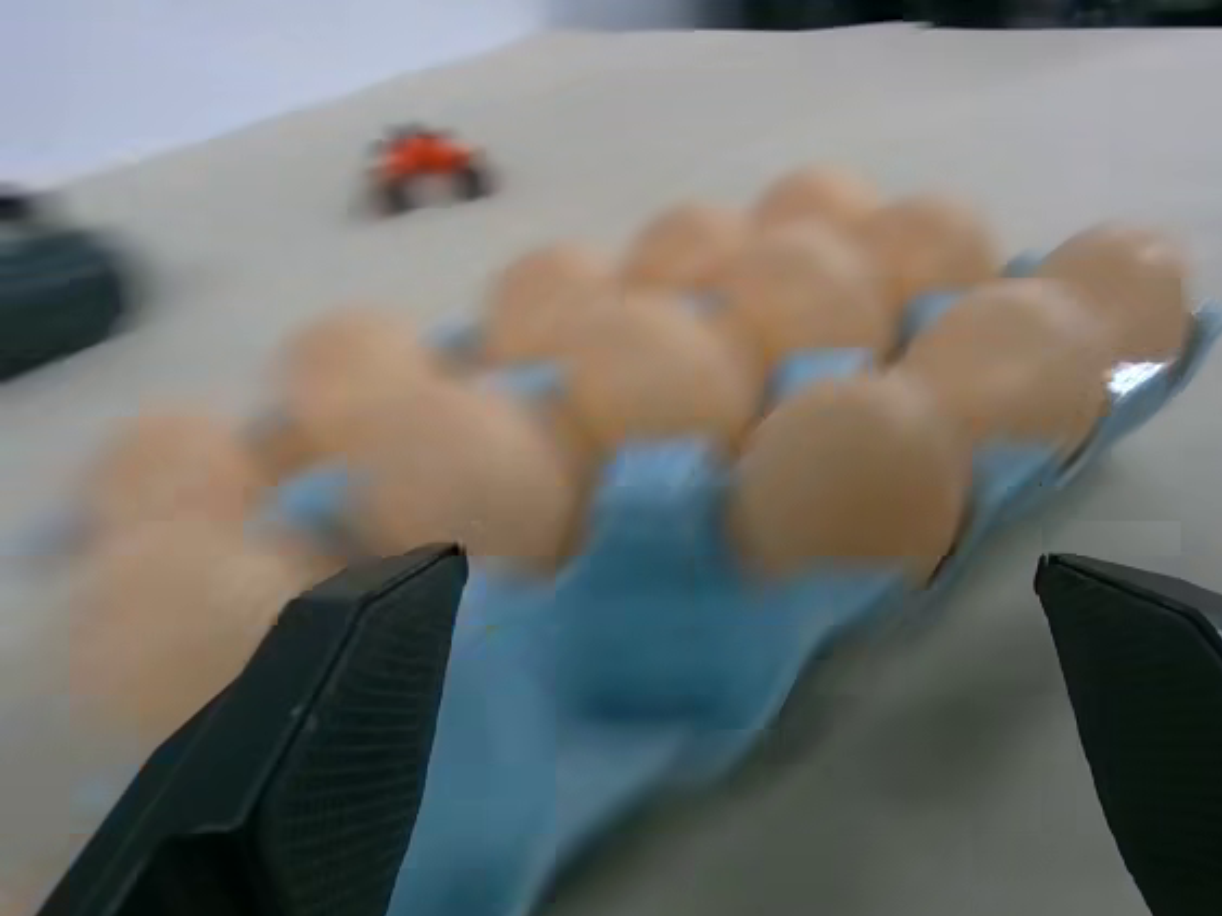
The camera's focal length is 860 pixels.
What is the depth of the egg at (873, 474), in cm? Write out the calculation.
Real span ~ 3.8 cm
Edge pixels: (737, 473), (967, 476)
Span in the image = sqrt((967 - 737)**2 + (476 - 473)**2) = 230 px
Depth = focal length * real span / span in the image = 860 * 3.8 / 230 = 14.2 cm
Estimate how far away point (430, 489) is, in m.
0.146
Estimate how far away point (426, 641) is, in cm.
8.9
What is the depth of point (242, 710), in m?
0.064
